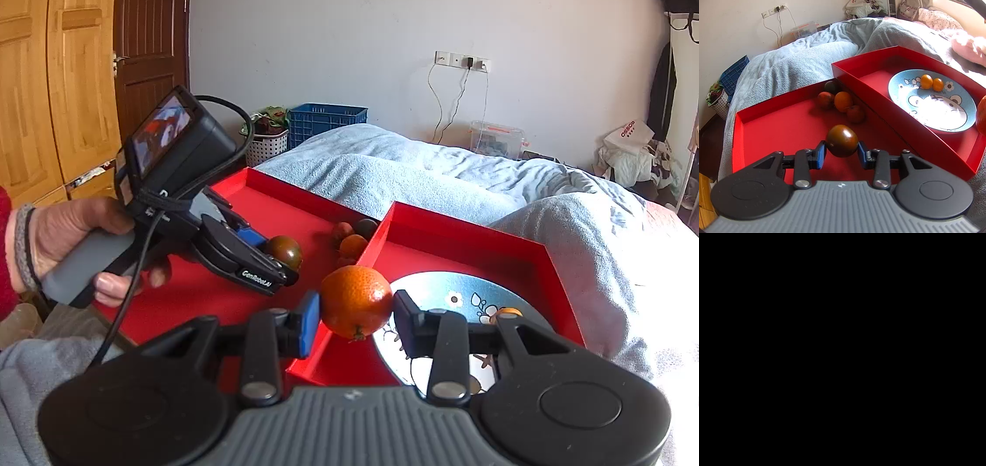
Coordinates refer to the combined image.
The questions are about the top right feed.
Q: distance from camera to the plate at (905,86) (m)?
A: 0.29
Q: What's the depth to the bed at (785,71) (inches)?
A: 13
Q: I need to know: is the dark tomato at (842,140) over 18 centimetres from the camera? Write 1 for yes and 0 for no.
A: 0
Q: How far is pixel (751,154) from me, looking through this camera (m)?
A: 0.19
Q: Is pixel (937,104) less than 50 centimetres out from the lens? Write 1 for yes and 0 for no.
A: 1
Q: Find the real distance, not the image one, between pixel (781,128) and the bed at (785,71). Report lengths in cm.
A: 17
